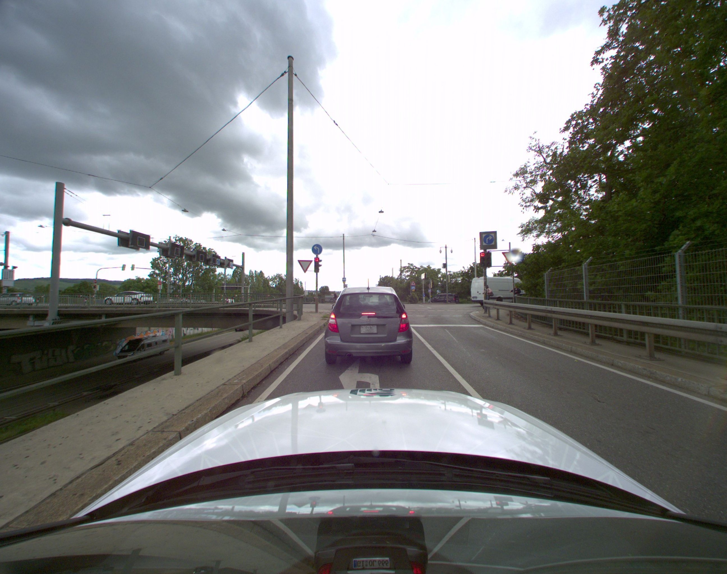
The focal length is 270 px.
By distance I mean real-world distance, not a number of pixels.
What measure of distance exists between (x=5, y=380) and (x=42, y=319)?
52.3ft

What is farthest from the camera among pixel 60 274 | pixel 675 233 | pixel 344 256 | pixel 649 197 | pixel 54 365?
pixel 344 256

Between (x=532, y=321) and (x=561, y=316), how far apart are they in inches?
147

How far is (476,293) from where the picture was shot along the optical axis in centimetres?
2435

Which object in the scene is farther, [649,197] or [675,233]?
[649,197]

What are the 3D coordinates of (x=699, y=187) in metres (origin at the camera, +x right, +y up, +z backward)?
(9.50, 2.77, -7.81)

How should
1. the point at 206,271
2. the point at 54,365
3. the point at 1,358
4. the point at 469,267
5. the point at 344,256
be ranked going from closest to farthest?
the point at 1,358, the point at 54,365, the point at 344,256, the point at 469,267, the point at 206,271

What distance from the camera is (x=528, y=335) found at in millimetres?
8206

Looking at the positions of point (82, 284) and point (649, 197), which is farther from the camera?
point (82, 284)

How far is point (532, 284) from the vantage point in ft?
47.9

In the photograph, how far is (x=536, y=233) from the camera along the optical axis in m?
18.8

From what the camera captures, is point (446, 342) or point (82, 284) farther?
point (82, 284)

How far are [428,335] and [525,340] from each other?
2692 mm

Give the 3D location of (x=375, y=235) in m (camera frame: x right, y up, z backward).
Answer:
(0.91, 6.70, -37.10)

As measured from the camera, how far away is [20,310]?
16.8 metres

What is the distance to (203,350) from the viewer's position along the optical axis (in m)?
39.0

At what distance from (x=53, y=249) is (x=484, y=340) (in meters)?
24.5

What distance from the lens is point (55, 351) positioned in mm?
29197

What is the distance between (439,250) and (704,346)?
82.0ft

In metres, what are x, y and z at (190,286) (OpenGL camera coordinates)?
(-48.33, -0.23, -73.67)

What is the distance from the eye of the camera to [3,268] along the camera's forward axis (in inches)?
1503

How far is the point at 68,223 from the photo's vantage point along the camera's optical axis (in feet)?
56.8

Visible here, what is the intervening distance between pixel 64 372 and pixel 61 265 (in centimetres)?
1933
